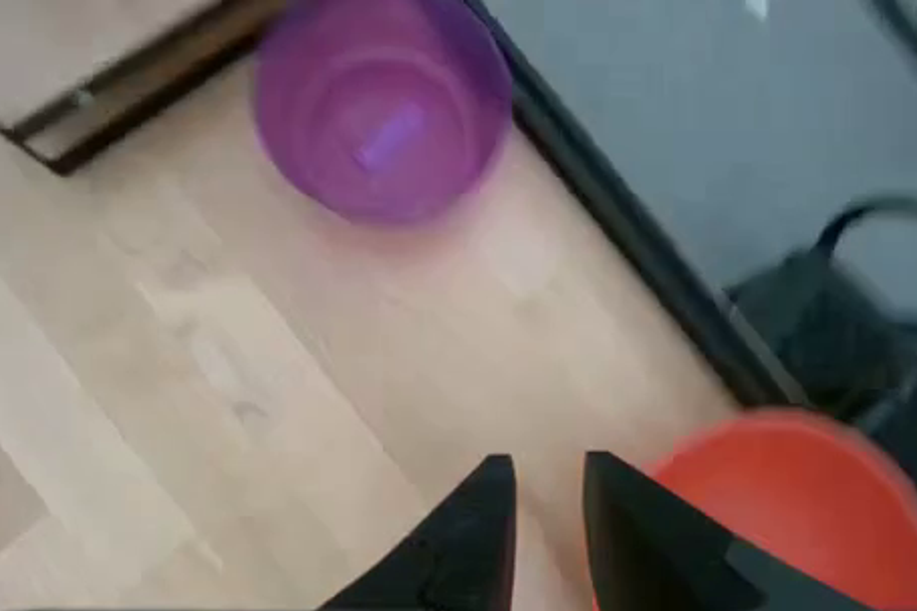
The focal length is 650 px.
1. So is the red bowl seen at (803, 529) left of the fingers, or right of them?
right
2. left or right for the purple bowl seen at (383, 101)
left
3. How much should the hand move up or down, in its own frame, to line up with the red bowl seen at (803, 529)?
down by 12.6 centimeters
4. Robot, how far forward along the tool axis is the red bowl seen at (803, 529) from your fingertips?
16.8 centimeters
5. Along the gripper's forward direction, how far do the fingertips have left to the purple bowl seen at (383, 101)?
26.2 centimeters
